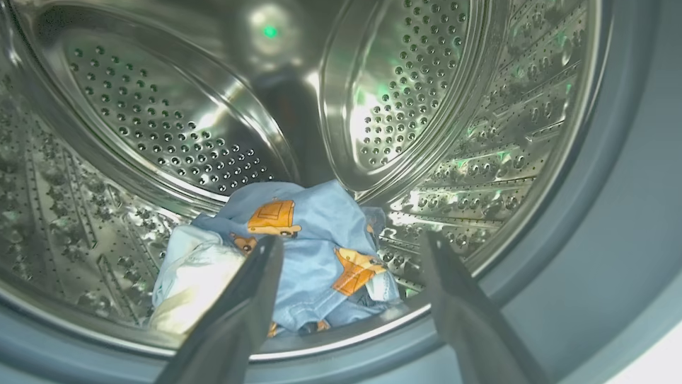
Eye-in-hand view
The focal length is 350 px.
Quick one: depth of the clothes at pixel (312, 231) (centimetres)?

It's roughly 26.5 centimetres from the lens.

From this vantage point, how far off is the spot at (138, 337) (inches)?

Roughly 8.3 inches from the viewpoint.

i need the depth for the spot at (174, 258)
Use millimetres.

It's roughly 268 millimetres from the lens.

